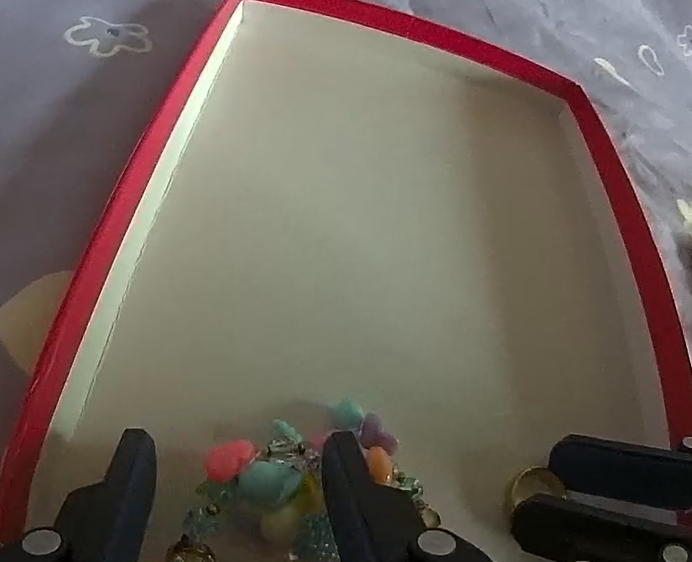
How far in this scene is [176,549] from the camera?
0.338 feet

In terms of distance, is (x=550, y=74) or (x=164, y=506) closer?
(x=164, y=506)

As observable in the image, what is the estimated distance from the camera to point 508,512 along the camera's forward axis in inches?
5.67

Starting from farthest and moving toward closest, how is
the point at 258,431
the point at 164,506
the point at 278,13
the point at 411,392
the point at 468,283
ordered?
the point at 278,13 > the point at 468,283 > the point at 411,392 > the point at 258,431 > the point at 164,506

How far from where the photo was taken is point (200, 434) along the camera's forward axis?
0.13 metres

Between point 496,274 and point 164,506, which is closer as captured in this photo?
point 164,506

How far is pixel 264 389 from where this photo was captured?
0.14 meters

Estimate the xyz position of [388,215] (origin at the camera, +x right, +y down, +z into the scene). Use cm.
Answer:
(1.7, -2.5, 20.3)

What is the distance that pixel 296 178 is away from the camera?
0.20m

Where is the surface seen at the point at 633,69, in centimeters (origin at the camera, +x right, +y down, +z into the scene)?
(28.1, -19.8, 40.7)

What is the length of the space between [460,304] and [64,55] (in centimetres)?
19.8

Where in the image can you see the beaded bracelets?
(262,502)

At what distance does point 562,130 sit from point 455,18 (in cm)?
11.0

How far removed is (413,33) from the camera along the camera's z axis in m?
0.28

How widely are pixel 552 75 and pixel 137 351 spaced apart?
0.923 feet

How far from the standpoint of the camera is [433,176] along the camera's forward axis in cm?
22.7

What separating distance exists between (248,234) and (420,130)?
115mm

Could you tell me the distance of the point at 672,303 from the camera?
188 millimetres
